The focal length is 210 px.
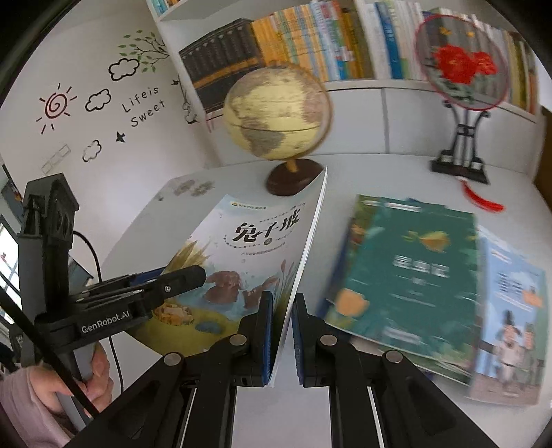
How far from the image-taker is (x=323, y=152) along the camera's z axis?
509mm

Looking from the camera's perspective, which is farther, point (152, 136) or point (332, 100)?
point (152, 136)

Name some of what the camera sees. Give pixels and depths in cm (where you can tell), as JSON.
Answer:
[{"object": "white bookshelf", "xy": [351, 84], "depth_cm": 34.9}, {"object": "table", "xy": [396, 176], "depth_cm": 37.9}, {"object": "yellow globe", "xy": [276, 110], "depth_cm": 27.9}, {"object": "green book", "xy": [406, 265], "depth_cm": 21.5}, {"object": "blue book", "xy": [510, 310]}]

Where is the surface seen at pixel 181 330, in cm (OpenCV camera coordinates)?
(-7.9, 7.1, 15.0)

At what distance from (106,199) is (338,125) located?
4.913 feet

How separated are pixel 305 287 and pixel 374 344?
0.125 meters

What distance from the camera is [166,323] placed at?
0.505ft

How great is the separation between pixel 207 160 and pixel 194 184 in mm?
1593

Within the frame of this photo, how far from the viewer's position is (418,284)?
19.5cm

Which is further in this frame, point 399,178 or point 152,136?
point 152,136

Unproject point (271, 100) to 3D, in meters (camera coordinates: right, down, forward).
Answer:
(-0.011, -0.217, 0.271)

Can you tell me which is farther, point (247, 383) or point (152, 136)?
point (152, 136)

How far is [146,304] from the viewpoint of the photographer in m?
0.109

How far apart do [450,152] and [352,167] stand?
0.239 meters

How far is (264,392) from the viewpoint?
0.198m

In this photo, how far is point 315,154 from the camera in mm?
522

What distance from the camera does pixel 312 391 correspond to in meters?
0.186

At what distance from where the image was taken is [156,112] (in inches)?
52.27
